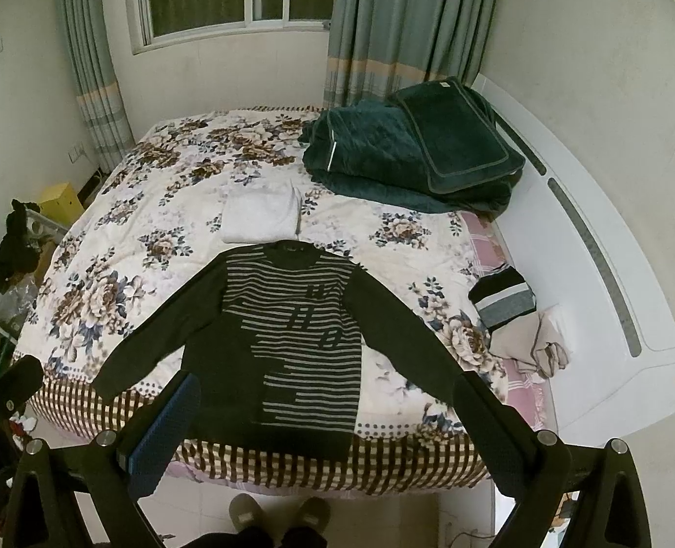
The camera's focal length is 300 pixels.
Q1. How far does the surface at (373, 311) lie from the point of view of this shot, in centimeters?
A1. 76.0

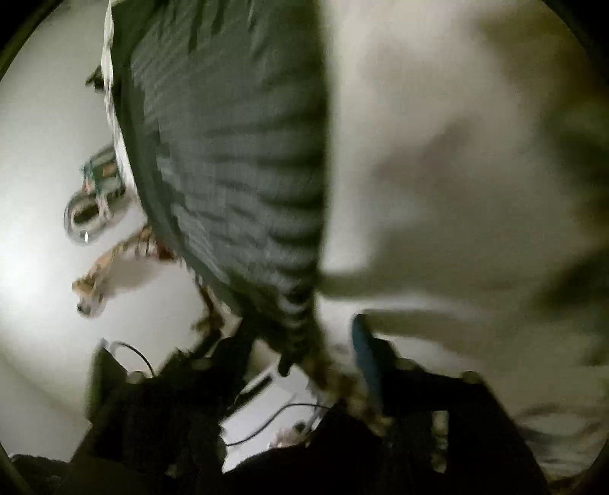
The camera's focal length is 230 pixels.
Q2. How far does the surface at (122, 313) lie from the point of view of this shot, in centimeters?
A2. 216.6

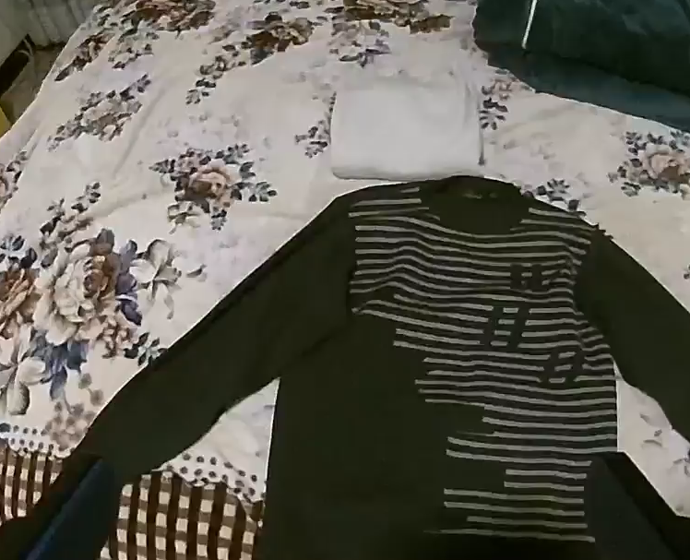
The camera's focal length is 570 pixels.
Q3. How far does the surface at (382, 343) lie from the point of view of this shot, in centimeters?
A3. 76.3

